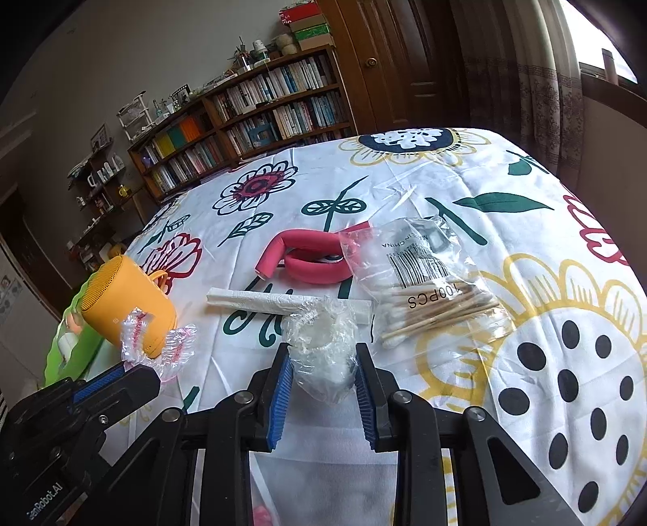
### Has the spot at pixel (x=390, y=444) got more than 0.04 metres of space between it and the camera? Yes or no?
Yes

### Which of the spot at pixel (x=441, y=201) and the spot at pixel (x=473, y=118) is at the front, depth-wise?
The spot at pixel (x=441, y=201)

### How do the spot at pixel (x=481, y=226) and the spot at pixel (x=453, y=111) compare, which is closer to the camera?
The spot at pixel (x=481, y=226)

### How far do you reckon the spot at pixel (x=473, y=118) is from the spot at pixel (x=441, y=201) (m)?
1.493 metres

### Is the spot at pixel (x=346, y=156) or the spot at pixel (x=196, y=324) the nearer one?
The spot at pixel (x=196, y=324)

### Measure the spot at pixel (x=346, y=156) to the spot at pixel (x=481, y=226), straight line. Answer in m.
0.231 metres

